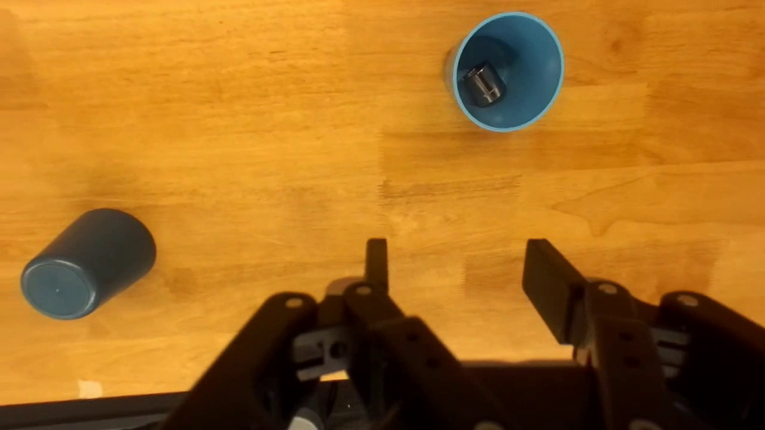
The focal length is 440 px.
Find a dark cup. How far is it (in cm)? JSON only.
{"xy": [98, 257], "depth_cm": 33.9}
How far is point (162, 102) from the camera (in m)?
0.370
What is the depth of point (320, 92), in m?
0.376
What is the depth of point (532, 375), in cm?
9.2
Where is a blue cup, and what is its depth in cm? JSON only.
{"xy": [534, 74], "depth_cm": 32.6}
